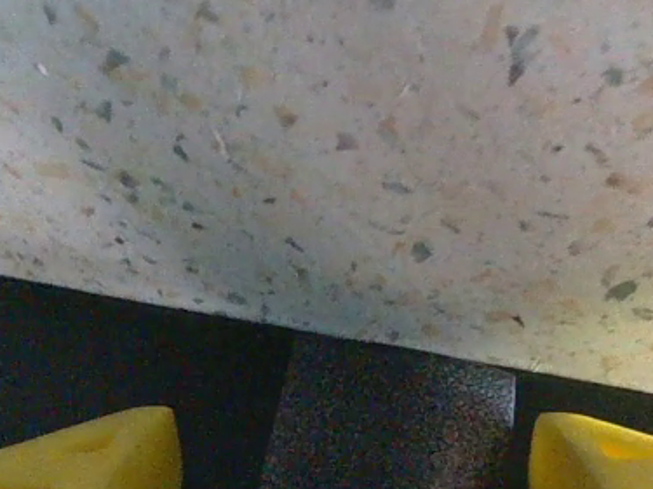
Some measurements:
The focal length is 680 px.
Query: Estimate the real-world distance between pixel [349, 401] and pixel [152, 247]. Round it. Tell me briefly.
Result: Just about 0.04 meters.
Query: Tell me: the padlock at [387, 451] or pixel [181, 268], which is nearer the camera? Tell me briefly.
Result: I'd say the padlock at [387, 451].
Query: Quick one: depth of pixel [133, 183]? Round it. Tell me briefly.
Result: 0.09 meters or so.
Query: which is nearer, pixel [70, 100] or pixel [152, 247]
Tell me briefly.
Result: Pixel [70, 100] is in front.
